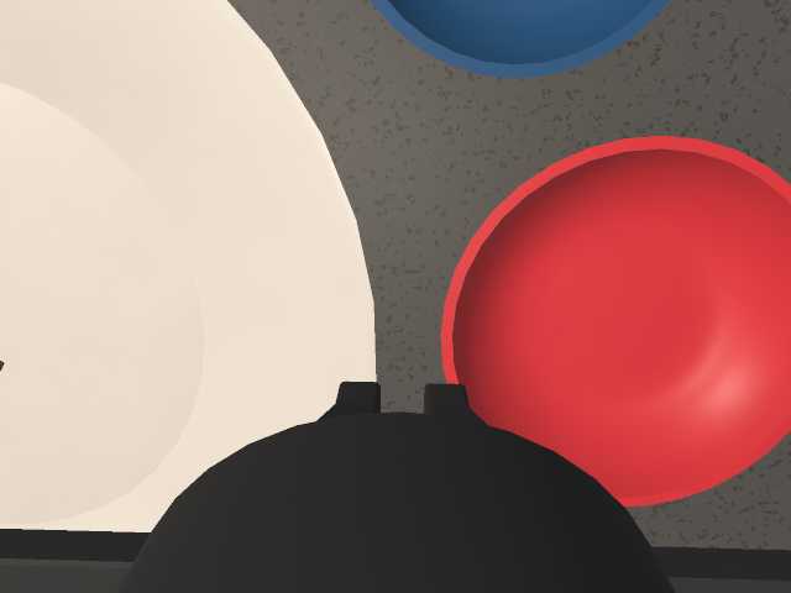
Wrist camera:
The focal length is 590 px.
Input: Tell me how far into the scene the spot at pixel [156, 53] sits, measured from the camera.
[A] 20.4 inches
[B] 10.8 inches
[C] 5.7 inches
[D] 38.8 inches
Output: C
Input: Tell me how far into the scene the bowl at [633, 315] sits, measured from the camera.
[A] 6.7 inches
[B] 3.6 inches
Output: A
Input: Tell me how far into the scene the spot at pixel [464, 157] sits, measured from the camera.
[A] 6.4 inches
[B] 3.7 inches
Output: A
